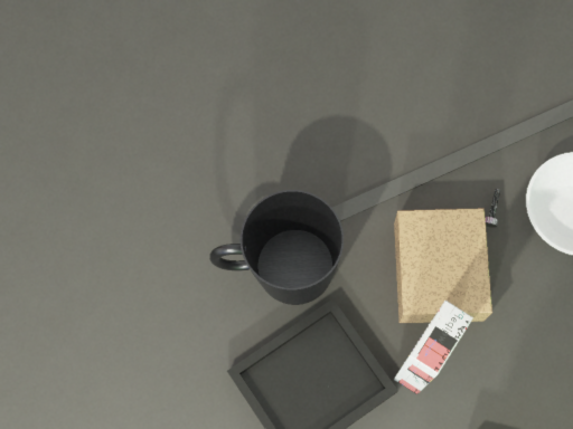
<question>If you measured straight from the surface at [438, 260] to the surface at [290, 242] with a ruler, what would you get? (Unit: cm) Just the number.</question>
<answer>14.9</answer>
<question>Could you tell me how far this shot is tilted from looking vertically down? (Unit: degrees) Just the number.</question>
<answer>16</answer>
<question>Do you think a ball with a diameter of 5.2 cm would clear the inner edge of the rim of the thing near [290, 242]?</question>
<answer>yes</answer>
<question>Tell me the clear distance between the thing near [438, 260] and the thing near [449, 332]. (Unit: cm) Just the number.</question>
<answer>1.0</answer>
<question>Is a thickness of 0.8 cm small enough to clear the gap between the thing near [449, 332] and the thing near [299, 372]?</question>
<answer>no</answer>
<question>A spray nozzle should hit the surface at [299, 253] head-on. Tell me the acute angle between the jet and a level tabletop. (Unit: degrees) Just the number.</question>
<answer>90</answer>
